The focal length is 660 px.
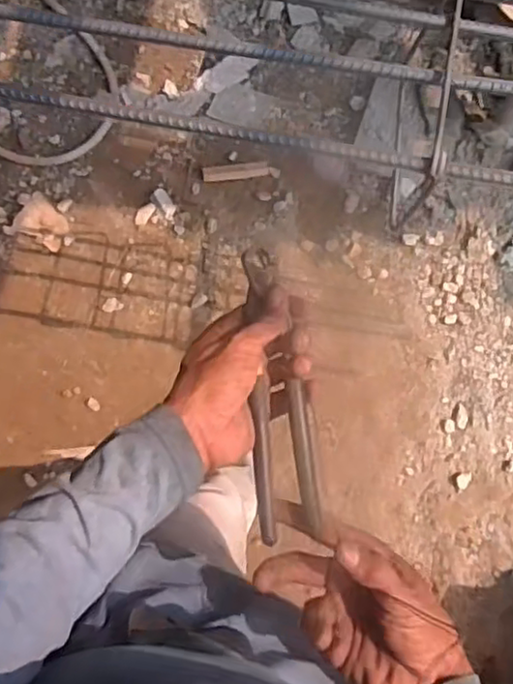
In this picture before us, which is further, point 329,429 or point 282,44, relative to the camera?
point 282,44

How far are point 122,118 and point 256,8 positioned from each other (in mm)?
468

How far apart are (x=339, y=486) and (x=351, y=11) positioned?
117.0 cm

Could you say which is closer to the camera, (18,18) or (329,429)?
(329,429)

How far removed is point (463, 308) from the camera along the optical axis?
4.660 feet

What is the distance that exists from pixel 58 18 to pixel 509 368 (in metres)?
1.355

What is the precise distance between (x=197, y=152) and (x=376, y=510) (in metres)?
0.881

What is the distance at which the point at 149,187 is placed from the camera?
1486 mm

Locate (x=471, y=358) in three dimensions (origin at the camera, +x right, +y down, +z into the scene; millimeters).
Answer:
(458, 30, 1405)

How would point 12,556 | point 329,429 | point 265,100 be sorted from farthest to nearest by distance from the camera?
point 265,100
point 329,429
point 12,556

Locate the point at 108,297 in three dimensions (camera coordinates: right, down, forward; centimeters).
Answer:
(-31.7, -10.1, 142.8)

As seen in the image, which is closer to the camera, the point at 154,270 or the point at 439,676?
the point at 439,676

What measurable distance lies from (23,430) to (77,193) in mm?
524

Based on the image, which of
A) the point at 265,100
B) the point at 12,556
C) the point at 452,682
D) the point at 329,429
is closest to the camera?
the point at 12,556

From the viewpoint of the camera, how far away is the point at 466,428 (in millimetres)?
1376

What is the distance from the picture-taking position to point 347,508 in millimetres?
1356

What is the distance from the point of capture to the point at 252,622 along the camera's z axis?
21.37 inches

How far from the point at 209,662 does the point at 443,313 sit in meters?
1.099

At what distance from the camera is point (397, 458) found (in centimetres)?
137.0

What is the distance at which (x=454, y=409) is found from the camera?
4.535ft

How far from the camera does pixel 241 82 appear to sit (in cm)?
155.8

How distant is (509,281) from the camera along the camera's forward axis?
1426 millimetres

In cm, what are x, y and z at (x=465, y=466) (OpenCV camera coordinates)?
(42.4, 24.7, 136.7)
